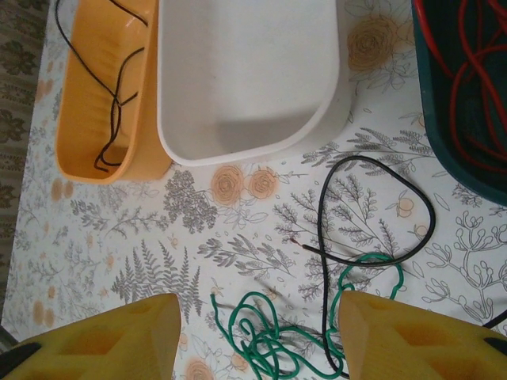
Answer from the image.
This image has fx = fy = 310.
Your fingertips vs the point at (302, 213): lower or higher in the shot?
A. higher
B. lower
B
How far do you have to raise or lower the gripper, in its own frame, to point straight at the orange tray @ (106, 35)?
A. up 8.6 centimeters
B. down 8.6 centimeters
A
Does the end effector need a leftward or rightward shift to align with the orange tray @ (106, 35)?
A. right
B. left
B
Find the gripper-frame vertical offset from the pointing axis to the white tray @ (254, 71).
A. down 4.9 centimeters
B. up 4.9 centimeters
B
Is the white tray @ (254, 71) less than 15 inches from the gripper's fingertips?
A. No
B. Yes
B
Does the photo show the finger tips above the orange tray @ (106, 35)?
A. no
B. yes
A
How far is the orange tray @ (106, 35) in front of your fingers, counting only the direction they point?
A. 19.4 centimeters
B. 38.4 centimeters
B
